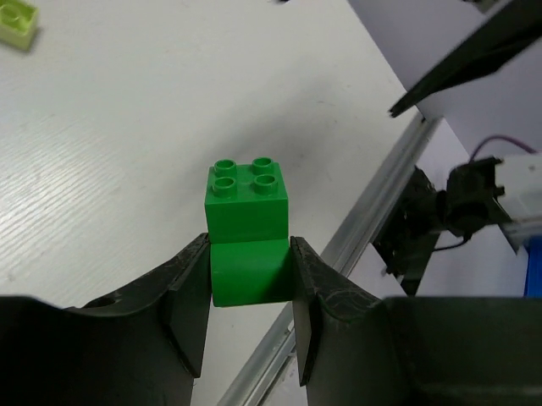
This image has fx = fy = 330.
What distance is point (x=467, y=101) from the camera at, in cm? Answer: Approx. 64.7 centimetres
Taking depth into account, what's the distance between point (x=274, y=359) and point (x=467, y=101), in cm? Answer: Approx. 61.1 centimetres
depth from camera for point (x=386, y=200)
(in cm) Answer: Approx. 52.3 centimetres
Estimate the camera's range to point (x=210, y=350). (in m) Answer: Approx. 0.316 metres
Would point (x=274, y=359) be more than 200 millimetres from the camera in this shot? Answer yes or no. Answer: Yes
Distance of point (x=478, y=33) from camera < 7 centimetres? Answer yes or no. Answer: No
